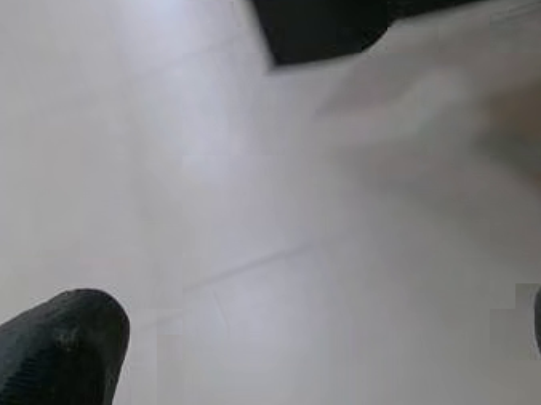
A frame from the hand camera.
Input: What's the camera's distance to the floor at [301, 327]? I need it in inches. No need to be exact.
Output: I'd say 35 inches.
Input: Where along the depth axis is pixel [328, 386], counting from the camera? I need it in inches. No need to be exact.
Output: Approximately 33 inches.
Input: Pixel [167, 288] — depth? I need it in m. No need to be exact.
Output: That's 0.99 metres.
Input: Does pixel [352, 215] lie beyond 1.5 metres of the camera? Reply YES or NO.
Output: NO
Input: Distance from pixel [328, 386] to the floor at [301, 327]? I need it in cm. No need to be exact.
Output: Best guess: 9 centimetres.
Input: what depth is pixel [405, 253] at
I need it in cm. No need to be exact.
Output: 91 centimetres or so.
